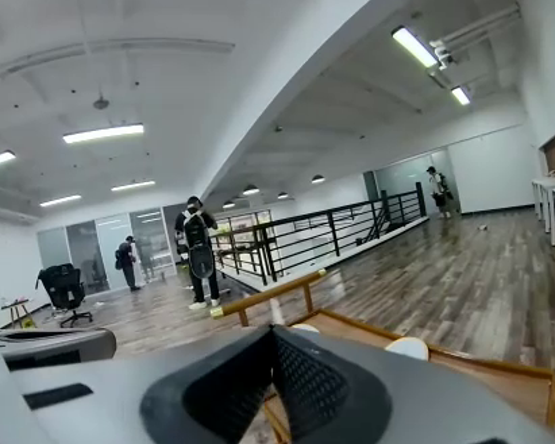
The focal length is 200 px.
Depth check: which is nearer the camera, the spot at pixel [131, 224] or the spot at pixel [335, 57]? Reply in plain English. Pretty sure it's the spot at pixel [335, 57].
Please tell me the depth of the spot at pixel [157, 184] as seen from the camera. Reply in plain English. I'd say 552 cm.
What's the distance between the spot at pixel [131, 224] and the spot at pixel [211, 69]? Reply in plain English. My estimate is 487 cm.
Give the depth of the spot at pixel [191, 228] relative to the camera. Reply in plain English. 245 cm.
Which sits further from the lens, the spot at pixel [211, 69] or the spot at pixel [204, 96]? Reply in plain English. It's the spot at pixel [204, 96].
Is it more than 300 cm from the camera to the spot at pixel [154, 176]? yes
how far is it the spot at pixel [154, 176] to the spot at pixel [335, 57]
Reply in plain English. Roughly 589 cm in a straight line.
